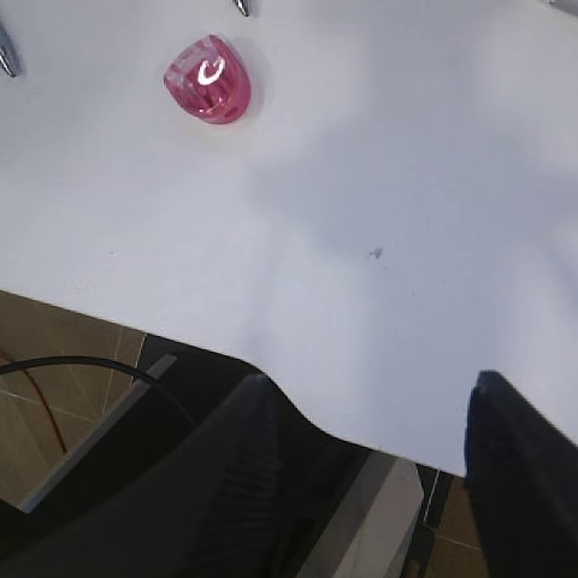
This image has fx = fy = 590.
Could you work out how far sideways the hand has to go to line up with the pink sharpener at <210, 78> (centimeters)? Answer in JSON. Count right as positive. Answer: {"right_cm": -7.4}
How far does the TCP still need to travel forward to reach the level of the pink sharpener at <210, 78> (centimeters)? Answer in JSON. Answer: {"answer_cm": 21.0}
